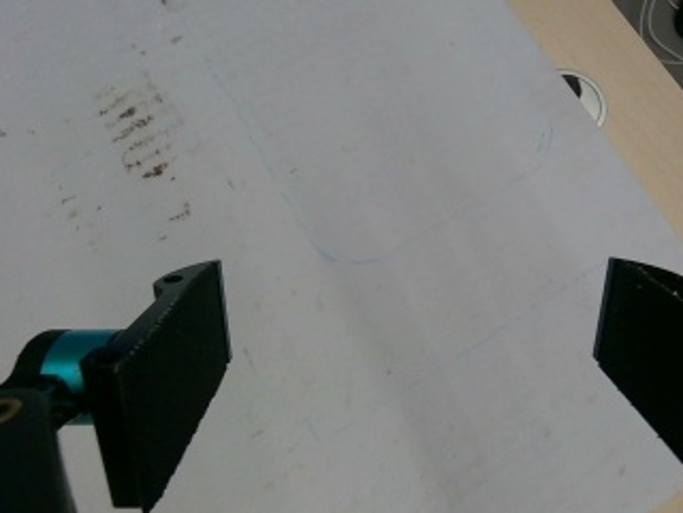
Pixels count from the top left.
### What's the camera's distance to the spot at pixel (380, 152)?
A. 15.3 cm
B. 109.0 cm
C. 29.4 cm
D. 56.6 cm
C

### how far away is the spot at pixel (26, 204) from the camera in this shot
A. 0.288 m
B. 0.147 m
A

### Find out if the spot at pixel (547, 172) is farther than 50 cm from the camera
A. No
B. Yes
A

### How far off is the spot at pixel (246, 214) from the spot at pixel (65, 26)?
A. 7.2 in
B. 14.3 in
A

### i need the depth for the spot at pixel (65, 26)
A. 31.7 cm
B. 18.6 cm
A

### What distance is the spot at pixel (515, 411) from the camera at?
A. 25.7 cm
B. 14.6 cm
A

